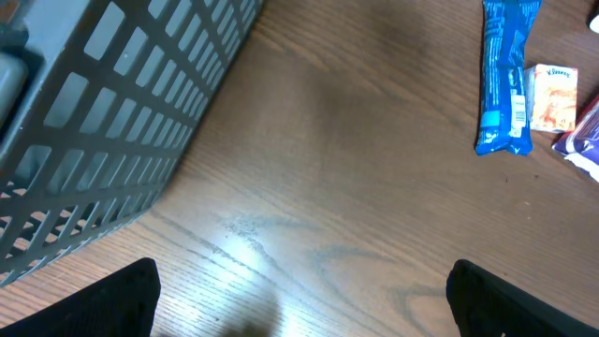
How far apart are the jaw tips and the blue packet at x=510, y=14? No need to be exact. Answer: 42 cm
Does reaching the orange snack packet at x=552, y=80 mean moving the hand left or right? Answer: Right
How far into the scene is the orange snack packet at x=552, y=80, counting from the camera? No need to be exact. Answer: 35 cm
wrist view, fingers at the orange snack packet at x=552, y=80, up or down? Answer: Up
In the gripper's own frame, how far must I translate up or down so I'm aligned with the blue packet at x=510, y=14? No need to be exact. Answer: Up: 8 cm
